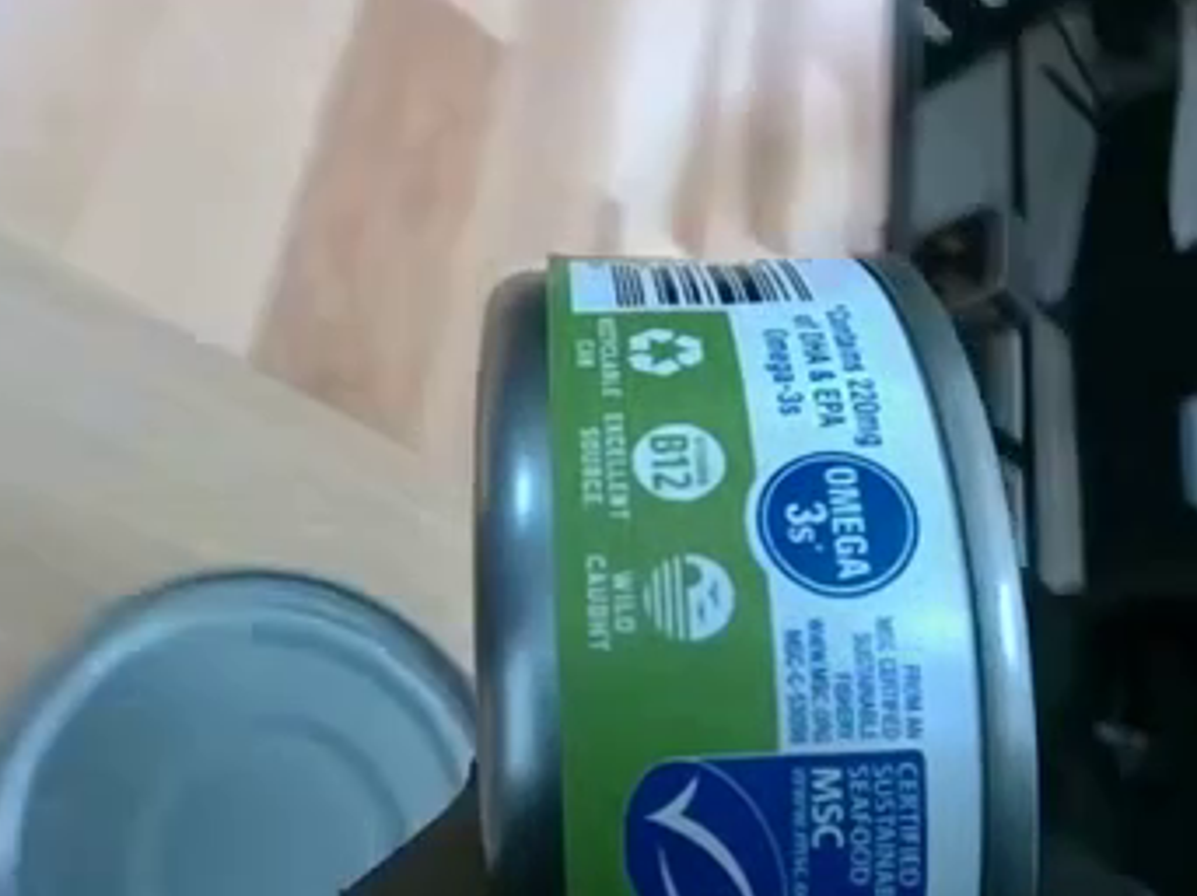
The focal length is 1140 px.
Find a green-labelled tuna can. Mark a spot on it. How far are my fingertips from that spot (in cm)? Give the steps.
Where the fingertips would meet: at (703, 817), depth ~ 11.0 cm
Green-labelled tuna can: at (764, 761), depth ~ 6.7 cm
Forward = object depth - fingertip depth = 6.7 - 11.0 = -4.3 cm
Right of the fingertips ~ 0.0 cm
Down from the fingertips ~ -1.1 cm
Total distance = sqrt(forward**2 + right**2 + down**2) = sqrt((-4.3)**2 + 0.0**2 + (-1.1)**2) = 4.4 cm
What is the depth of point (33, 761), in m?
0.162
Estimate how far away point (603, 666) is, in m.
0.068
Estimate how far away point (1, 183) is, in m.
0.237
